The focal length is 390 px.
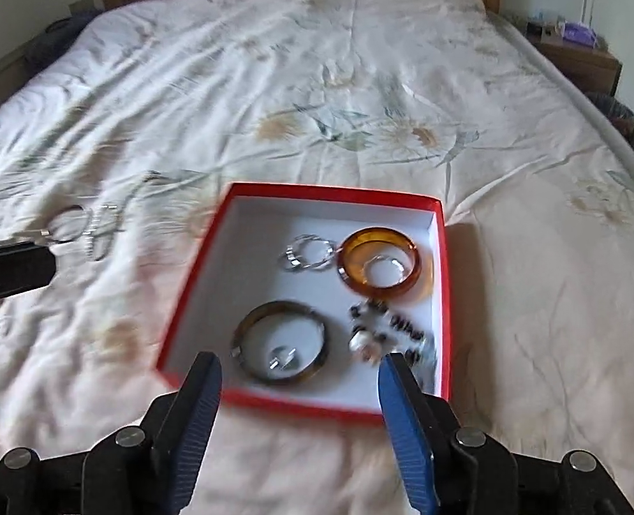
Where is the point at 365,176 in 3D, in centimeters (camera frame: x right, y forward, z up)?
(5.5, 43.6, 9.1)

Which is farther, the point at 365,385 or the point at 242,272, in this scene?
the point at 242,272

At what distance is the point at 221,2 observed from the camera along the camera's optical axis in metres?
1.122

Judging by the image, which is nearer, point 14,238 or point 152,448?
point 152,448

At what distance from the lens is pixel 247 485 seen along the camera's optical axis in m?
0.229

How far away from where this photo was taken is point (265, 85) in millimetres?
641

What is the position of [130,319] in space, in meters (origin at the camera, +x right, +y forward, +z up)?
(-0.171, 0.330, -0.057)

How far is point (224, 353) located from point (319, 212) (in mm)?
166

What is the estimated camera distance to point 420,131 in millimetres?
502

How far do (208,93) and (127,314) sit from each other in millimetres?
472

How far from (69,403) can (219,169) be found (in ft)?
1.059

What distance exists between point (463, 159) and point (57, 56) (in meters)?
1.916

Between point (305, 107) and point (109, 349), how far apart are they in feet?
1.455

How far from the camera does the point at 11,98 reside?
998 millimetres

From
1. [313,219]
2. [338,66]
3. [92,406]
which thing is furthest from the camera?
[338,66]

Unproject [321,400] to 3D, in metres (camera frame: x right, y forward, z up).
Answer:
(0.004, 0.273, -0.104)

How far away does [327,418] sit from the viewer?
0.854 feet

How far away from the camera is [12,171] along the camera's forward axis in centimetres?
53.1

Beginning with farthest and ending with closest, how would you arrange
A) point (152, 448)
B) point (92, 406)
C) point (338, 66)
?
1. point (338, 66)
2. point (92, 406)
3. point (152, 448)

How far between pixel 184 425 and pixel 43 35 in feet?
7.399

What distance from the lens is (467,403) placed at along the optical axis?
25.7 cm

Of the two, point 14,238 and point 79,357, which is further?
point 14,238

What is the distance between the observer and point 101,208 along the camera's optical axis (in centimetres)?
45.3
